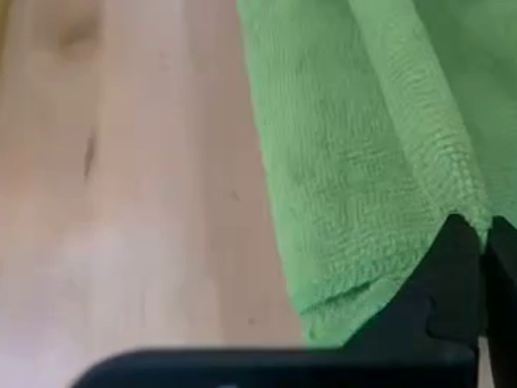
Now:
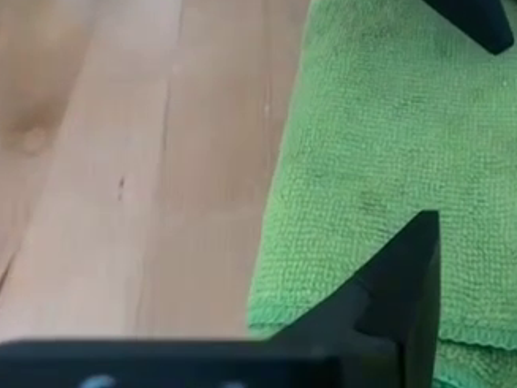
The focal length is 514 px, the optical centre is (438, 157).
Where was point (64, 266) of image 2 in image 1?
[130, 121]
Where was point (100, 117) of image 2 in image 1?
[128, 18]
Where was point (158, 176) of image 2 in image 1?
[186, 43]
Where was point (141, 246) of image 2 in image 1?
[186, 91]
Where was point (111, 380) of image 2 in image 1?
on the gripper
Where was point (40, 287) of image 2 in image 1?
[117, 138]
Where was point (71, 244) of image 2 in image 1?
[132, 106]
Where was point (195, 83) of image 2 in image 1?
out of view
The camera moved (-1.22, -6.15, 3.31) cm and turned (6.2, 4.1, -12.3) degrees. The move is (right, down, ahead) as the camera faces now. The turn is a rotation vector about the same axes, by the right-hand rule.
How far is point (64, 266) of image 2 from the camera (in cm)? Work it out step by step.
Match in image 1: (130, 121)
Lens distortion: too large to triangulate
Depth ≈ 18.1 cm
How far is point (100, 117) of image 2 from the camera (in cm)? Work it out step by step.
Match in image 1: (128, 18)
Lens distortion: small
Without the rotation = (128, 18) rotated by (-6.2, -4.1, 12.3) degrees = (118, 4)
Shift in y = 4 − 117 = -113 px
Pixels from centre = 4 − 157 = -153 px
Depth = (focal length × move down − pixels from centre × move ahead) / shift = (514 × (-6.15) − (-153) × 3.31) / (-113) = (-3161.1 − (-506.43)) / (-113) = -2654.67 / (-113) = 23.5 cm
